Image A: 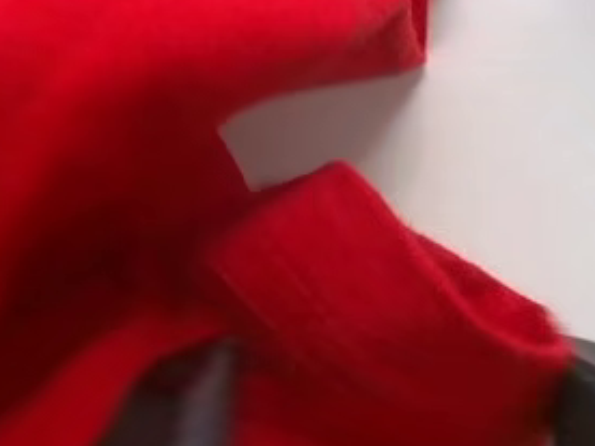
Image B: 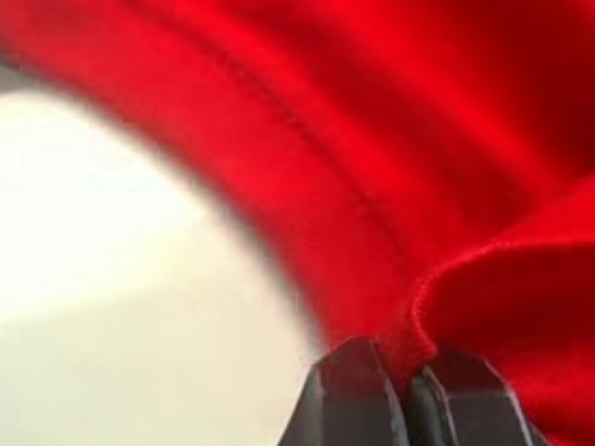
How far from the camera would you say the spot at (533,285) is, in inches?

3.7

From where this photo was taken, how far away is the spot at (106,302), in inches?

4.2

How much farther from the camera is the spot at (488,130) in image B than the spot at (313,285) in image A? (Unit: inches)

1.1

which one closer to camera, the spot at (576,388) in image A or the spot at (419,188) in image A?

spot at (576,388) in image A

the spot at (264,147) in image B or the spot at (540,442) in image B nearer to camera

spot at (540,442) in image B

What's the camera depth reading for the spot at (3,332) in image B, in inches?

4.0

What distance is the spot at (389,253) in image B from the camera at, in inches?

4.3

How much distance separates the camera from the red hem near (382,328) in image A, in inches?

3.4

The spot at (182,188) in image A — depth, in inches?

3.8

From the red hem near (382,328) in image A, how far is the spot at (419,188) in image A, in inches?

1.5

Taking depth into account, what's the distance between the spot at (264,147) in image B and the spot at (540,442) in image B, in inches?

2.2

